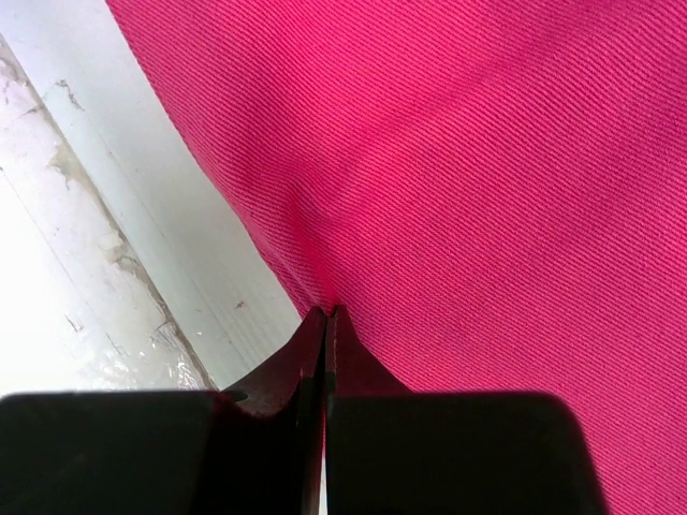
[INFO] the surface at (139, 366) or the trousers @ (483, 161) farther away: surface at (139, 366)
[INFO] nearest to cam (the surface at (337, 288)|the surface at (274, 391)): surface at (274, 391)
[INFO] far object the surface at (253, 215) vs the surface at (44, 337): surface at (44, 337)
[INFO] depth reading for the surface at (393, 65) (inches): 5
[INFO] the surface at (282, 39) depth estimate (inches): 5
